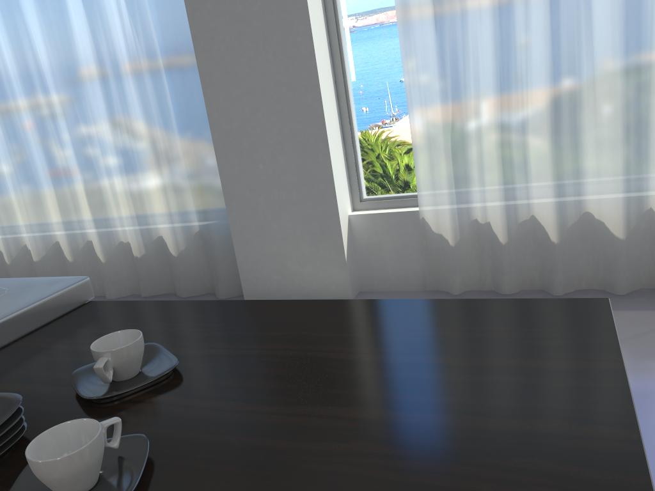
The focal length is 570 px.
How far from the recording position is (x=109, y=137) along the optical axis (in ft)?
12.4

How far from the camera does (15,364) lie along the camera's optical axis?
1.02 meters

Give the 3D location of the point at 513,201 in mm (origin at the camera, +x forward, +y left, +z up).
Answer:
(3008, -985, 232)

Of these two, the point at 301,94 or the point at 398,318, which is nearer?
the point at 398,318

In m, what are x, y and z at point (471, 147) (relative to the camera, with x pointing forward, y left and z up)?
(3.04, -0.77, 0.53)

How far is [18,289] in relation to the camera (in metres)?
1.31

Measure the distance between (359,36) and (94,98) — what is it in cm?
183

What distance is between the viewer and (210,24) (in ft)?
10.6

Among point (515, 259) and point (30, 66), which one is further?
point (30, 66)

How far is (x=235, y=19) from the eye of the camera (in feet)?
10.4

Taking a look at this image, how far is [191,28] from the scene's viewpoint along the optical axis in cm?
328

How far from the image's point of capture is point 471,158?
10.0ft

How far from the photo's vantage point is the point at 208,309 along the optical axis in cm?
115

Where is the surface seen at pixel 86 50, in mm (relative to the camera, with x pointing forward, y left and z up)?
(3669, 1558, 1260)

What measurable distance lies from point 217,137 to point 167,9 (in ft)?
2.60

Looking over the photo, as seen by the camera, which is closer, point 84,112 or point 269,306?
point 269,306

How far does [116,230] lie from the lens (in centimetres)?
407

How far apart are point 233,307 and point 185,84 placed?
8.72ft

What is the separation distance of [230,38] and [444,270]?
1801 mm

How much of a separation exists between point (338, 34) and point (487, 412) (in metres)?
2.96

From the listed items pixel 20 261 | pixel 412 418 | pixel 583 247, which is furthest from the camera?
pixel 20 261

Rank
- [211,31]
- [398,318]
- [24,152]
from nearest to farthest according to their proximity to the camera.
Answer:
[398,318]
[211,31]
[24,152]

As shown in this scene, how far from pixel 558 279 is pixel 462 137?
2.97 ft
